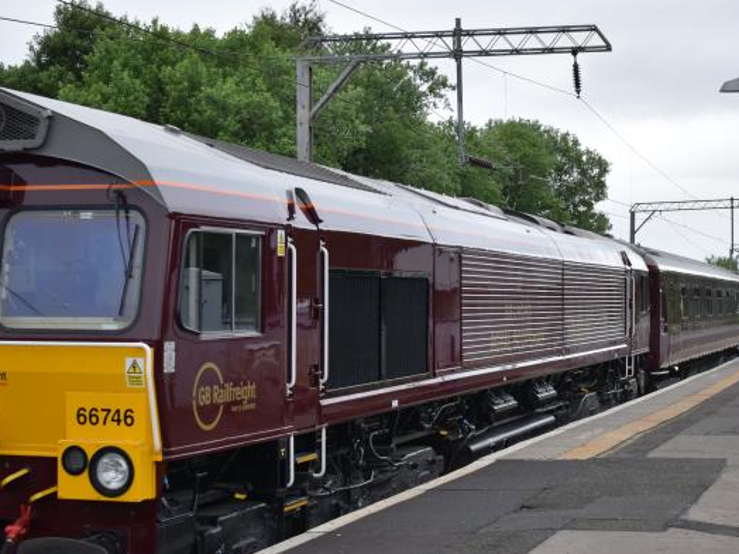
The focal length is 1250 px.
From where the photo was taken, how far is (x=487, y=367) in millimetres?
14566

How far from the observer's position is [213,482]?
866 centimetres

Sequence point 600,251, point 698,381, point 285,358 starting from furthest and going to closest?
point 698,381
point 600,251
point 285,358

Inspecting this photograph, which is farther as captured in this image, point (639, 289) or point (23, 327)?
point (639, 289)

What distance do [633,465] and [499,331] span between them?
2971mm

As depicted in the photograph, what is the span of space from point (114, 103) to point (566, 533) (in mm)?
30833

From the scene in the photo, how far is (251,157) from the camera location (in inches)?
389

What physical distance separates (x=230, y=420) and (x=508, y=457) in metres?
5.91

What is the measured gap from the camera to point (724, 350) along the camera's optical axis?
38.9 metres

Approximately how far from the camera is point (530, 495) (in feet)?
35.9

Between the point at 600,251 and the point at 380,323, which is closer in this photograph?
the point at 380,323

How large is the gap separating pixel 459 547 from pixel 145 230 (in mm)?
3171

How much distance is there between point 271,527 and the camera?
920 cm

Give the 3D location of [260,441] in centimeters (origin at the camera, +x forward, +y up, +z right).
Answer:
(861, -114, -75)

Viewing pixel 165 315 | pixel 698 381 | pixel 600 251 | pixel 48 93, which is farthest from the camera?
pixel 48 93

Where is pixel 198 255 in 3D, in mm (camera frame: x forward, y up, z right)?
(7867, 133, -1077)

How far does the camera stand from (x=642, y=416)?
17861mm

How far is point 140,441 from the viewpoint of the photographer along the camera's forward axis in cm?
720

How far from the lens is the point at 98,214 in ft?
25.1

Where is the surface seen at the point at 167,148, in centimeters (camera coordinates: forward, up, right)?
(804, 82, -130)

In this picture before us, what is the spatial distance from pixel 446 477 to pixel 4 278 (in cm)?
559

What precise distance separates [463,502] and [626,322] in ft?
42.4

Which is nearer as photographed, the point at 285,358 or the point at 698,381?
the point at 285,358
